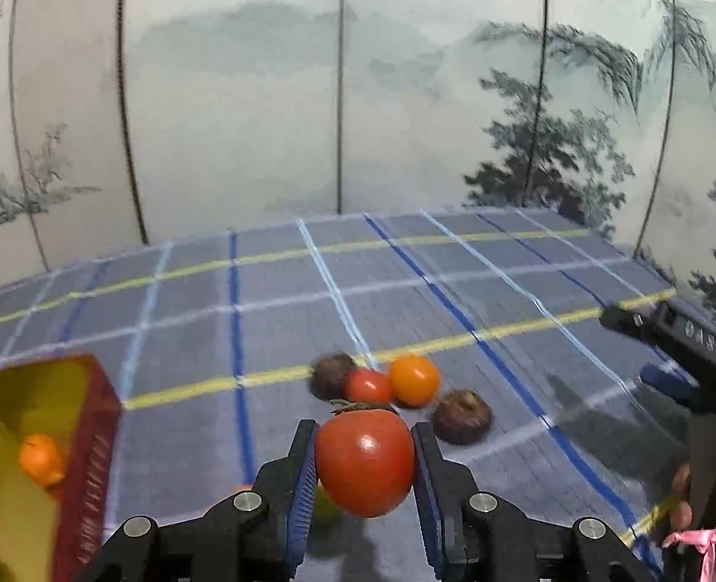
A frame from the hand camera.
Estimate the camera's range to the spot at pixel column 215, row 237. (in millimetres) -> 524 mm from the camera.
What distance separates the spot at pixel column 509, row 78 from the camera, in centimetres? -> 74.8 cm, roughly.
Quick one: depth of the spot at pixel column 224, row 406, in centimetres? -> 24.7 cm or so.
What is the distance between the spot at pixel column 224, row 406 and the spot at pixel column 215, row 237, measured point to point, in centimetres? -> roughly 34.3 cm
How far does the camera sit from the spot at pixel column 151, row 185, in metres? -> About 0.744 m from the camera.
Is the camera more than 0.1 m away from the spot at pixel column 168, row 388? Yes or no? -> yes
